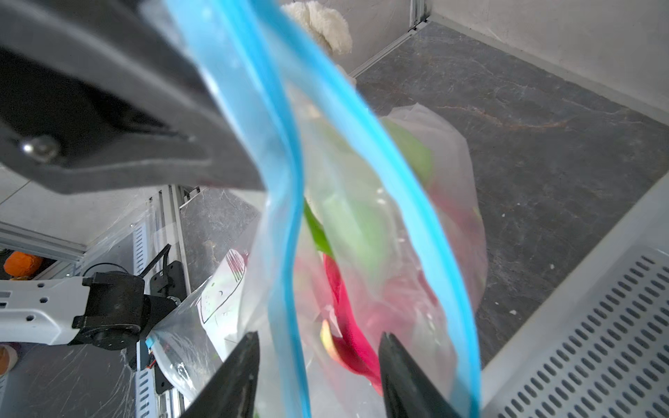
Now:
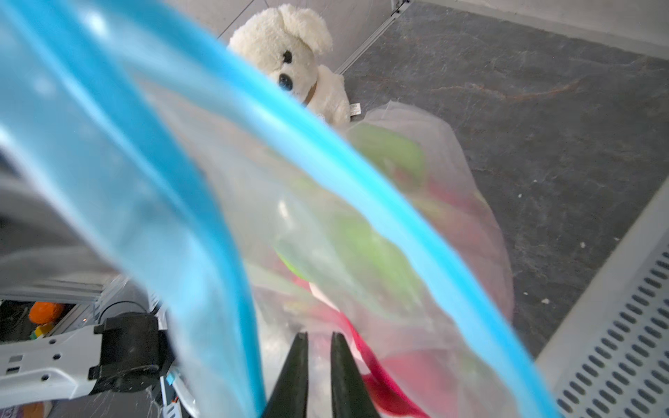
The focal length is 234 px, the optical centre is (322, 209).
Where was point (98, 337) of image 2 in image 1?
[86, 288]
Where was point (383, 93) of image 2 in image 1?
[391, 102]
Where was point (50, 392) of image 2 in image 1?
[32, 332]
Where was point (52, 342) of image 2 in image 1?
[41, 285]
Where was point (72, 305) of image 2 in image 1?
[52, 261]
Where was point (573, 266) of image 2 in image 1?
[541, 284]
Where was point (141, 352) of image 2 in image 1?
[126, 310]
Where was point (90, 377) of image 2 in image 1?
[74, 326]
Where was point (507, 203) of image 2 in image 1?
[491, 220]
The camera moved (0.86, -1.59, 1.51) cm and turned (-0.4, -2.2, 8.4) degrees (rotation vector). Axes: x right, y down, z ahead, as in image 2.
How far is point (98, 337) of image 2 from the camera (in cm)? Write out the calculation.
Same point in image 1: (86, 288)
Lens distortion: small, but non-square pixels can throw off triangulation
Depth: about 30.6 cm
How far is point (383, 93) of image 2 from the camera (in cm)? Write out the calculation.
Same point in image 1: (391, 102)
Lens distortion: small, but non-square pixels can throw off triangulation
Depth: about 43.8 cm
